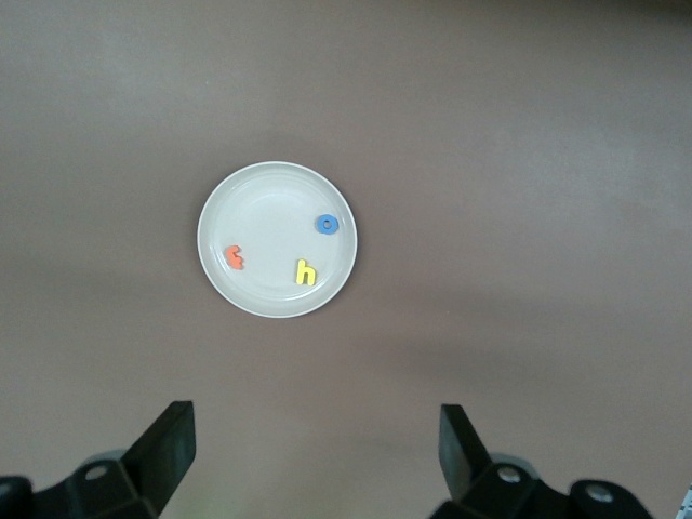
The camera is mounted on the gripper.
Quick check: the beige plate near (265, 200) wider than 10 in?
no
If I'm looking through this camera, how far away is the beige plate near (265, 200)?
Looks like 0.532 m.
